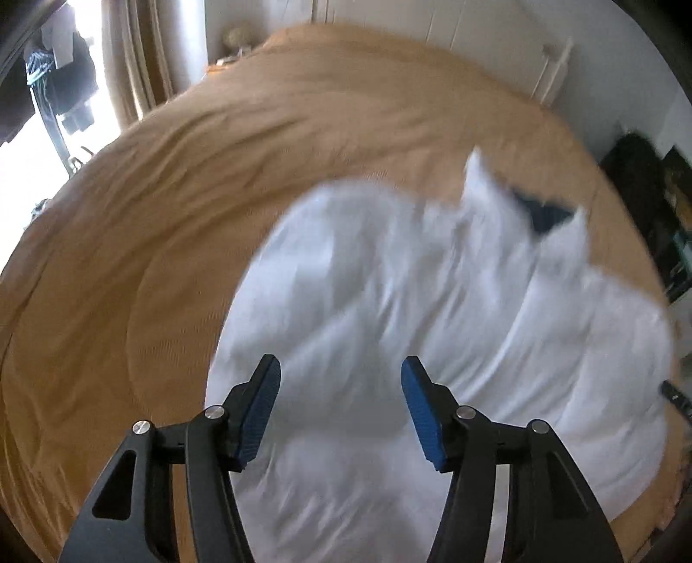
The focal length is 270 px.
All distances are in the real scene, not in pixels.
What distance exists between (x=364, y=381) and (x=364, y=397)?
11mm

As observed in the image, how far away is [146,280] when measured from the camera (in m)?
0.20

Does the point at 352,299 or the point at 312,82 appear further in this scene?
the point at 312,82

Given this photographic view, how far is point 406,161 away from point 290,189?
16.7cm

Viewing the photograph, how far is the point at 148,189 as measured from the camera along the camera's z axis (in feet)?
0.80

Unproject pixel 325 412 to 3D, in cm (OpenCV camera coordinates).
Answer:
(-1.4, 7.8, 15.8)

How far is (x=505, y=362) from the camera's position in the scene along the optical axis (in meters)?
0.19

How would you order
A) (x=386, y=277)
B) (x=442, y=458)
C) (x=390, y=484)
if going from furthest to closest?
(x=386, y=277)
(x=390, y=484)
(x=442, y=458)

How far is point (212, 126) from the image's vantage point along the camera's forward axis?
1.038 feet

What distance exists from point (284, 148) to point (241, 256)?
175 millimetres

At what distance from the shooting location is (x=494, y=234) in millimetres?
238

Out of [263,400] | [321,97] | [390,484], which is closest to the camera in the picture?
[263,400]

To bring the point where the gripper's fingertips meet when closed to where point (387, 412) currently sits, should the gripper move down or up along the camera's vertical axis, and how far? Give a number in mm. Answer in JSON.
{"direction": "down", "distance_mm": 46}

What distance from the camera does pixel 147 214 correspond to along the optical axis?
0.753 ft

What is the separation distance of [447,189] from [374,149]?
0.377 feet

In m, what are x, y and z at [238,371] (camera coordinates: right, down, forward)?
(-0.071, 0.052, 0.159)

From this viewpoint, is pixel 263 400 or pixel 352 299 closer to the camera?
pixel 263 400

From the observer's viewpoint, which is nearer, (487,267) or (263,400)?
(263,400)

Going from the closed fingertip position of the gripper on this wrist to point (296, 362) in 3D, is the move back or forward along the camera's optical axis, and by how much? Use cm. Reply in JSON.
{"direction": "forward", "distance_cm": 3.8}

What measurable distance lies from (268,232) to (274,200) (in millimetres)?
44

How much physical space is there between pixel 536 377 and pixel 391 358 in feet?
0.50

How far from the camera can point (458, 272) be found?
0.22 m

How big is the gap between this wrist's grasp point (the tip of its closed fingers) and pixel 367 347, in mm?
51

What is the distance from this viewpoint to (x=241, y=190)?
0.26m

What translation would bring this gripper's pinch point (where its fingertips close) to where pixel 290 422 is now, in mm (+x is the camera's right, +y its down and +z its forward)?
(-35, 49, 21)

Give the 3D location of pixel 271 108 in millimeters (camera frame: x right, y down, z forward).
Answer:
(-128, -311, 362)

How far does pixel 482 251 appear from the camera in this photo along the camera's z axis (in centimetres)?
23.5
